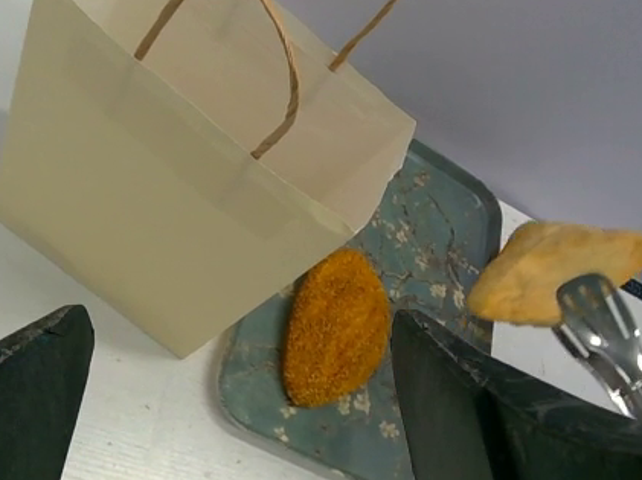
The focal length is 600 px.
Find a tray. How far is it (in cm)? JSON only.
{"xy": [432, 233], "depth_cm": 74.6}
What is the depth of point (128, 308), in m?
0.517
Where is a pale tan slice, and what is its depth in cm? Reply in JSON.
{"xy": [543, 255], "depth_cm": 42.5}
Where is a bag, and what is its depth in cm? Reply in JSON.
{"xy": [174, 168], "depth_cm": 35.1}
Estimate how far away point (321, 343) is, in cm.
55.2
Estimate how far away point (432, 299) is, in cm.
70.2
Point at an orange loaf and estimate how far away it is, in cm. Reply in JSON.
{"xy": [337, 336], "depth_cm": 55.4}
